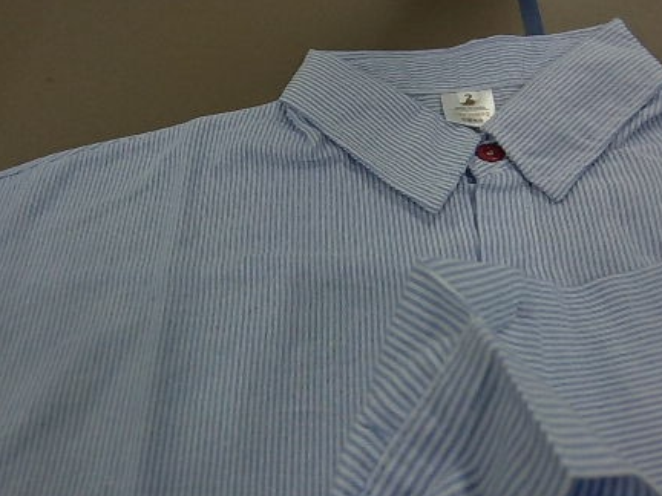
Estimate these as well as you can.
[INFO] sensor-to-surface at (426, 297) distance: 8.1 inches
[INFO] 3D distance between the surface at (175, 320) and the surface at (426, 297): 5.3 inches
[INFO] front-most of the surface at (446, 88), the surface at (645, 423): the surface at (645, 423)
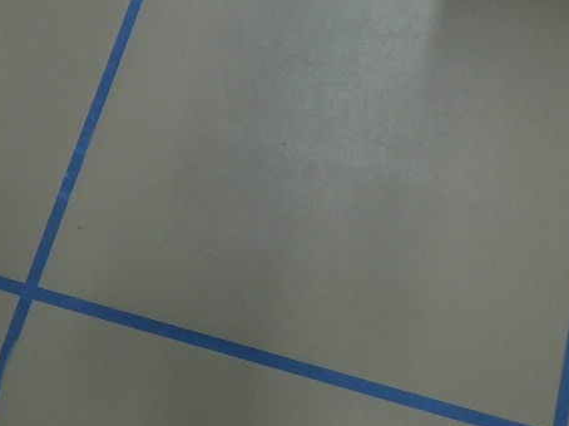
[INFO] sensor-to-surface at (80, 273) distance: 17.0 inches
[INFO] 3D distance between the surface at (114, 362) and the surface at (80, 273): 2.8 inches
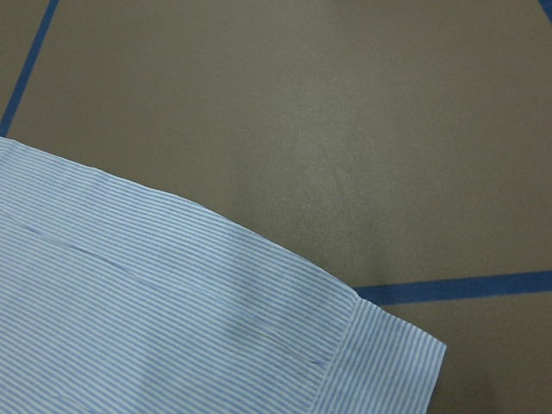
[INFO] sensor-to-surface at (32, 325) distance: 8.5 inches
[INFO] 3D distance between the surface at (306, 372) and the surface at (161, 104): 7.9 inches
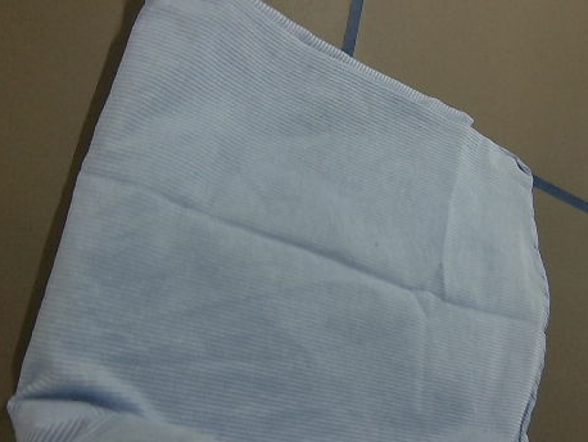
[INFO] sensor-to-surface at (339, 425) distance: 14.9 inches
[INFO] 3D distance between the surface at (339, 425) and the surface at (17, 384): 7.5 inches
